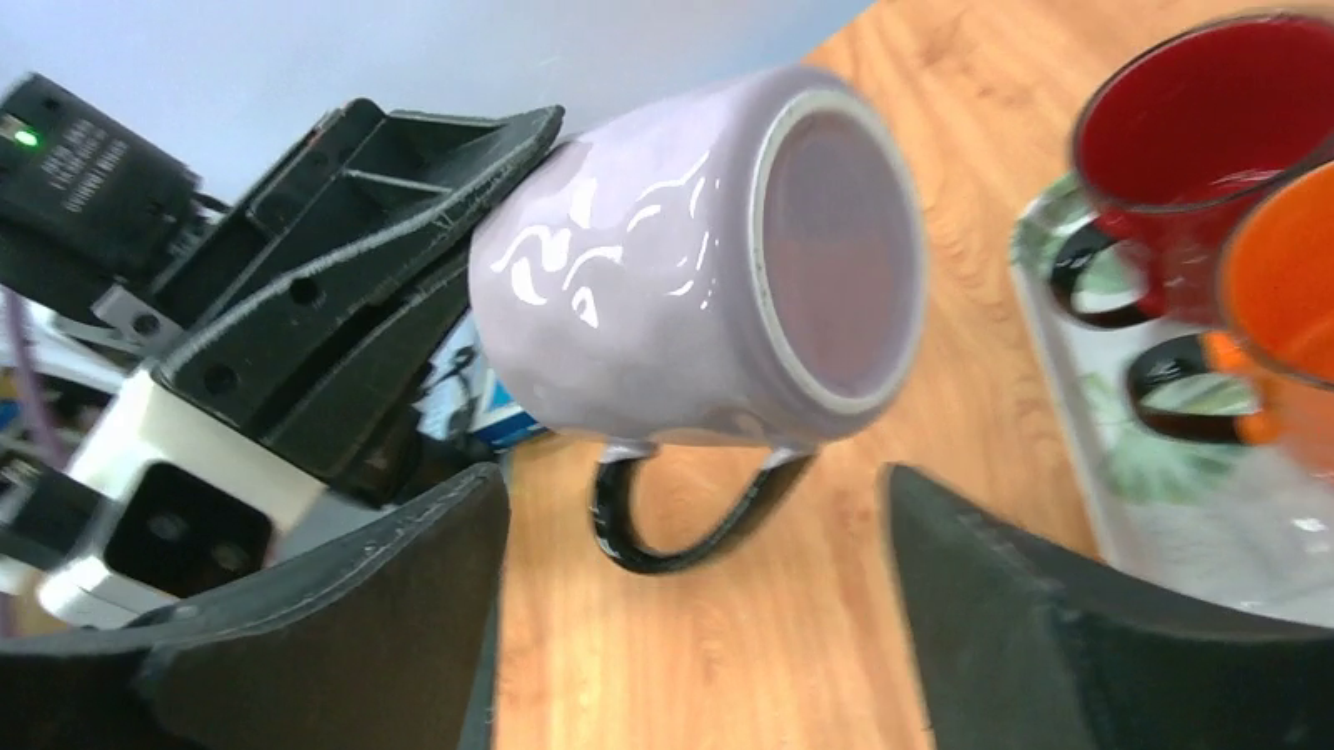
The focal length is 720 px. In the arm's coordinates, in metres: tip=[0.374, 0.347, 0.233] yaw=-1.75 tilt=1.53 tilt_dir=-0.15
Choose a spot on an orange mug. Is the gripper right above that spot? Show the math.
Orange mug: at (1313, 337)
Spot straight below the gripper: (743, 533)
Error right in the image ≈ 0.154 m
Error up in the image ≈ 0.101 m
Image right, in the arm's axes = (cos(yaw), sin(yaw)) = (cos(-1.75), sin(-1.75)) = (-0.178, -0.984)
Image up, in the arm's axes = (-sin(yaw), cos(yaw)) = (0.984, -0.178)
Move = error right × image right + error up × image up = 0.154 × (-0.178, -0.984) + 0.101 × (0.984, -0.178) = (0.072, -0.170) m
New position = tip + move = (0.374, 0.347) + (0.072, -0.170) = (0.446, 0.177) m
Length of the move = √(0.072² + (-0.170)²) = 0.185 m
Lined up (within 0.02 m)? 0.185 ≥ 0.02, so no
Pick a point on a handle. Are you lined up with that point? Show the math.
Handle: at (631, 554)
Spot straight below the gripper: (743, 533)
Error right in the image ≈ -0.040 m
Error up in the image ≈ 0.008 m, ignoring height (the point only appears below the landing spot because of the viewpoint)
Image right, in the arm's axes = (cos(yaw), sin(yaw)) = (cos(-1.75), sin(-1.75)) = (-0.178, -0.984)
Image up, in the arm's axes = (-sin(yaw), cos(yaw)) = (0.984, -0.178)
Move = error right × image right + error up × image up = -0.040 × (-0.178, -0.984) + 0.008 × (0.984, -0.178) = (0.015, 0.038) m
New position = tip + move = (0.374, 0.347) + (0.015, 0.038) = (0.389, 0.385) m
Length of the move = √(0.015² + 0.038²) = 0.041 m
Lined up (within 0.02 m)? 0.041 ≥ 0.02, so no
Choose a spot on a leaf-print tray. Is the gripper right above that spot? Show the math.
Leaf-print tray: at (1214, 520)
Spot straight below the gripper: (743, 533)
Error right in the image ≈ 0.101 m
Error up in the image ≈ 0.047 m
Image right, in the arm's axes = (cos(yaw), sin(yaw)) = (cos(-1.75), sin(-1.75)) = (-0.178, -0.984)
Image up, in the arm's axes = (-sin(yaw), cos(yaw)) = (0.984, -0.178)
Move = error right × image right + error up × image up = 0.101 × (-0.178, -0.984) + 0.047 × (0.984, -0.178) = (0.028, -0.108) m
New position = tip + move = (0.374, 0.347) + (0.028, -0.108) = (0.402, 0.239) m
Length of the move = √(0.028² + (-0.108)²) = 0.112 m
Lined up (within 0.02 m)? 0.112 ≥ 0.02, so no
